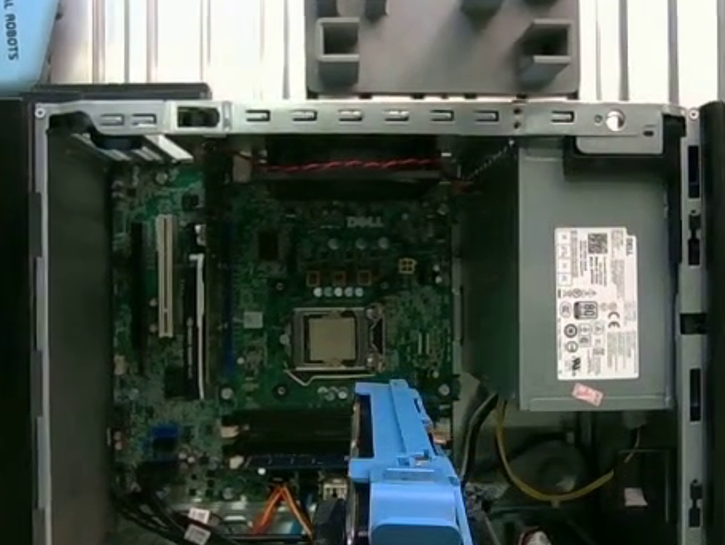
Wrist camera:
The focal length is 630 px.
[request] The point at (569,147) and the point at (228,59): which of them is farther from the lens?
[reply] The point at (228,59).
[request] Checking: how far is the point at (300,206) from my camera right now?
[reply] Around 456 millimeters.
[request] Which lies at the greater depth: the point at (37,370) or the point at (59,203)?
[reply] The point at (59,203).
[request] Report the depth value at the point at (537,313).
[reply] Around 320 millimeters.
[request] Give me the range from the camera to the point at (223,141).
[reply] Around 317 millimeters.
